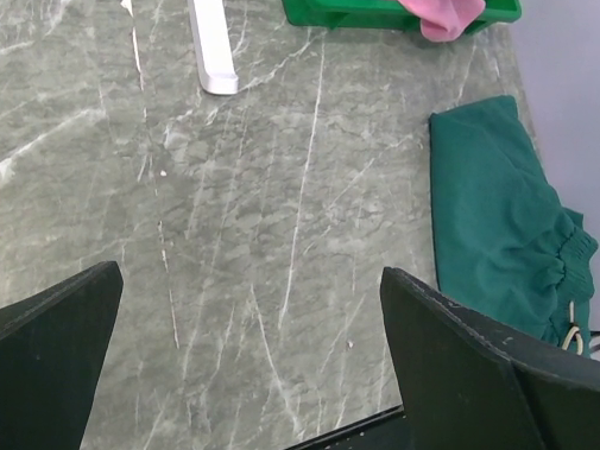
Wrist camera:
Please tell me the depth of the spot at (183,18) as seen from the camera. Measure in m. about 0.436 metres
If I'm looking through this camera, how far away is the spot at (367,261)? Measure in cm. about 50.2 centimetres
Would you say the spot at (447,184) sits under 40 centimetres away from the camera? nope
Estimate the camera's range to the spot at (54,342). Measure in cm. about 10.1 centimetres
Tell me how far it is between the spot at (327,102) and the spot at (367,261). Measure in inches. about 7.0 inches
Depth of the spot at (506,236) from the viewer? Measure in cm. about 58.9 centimetres
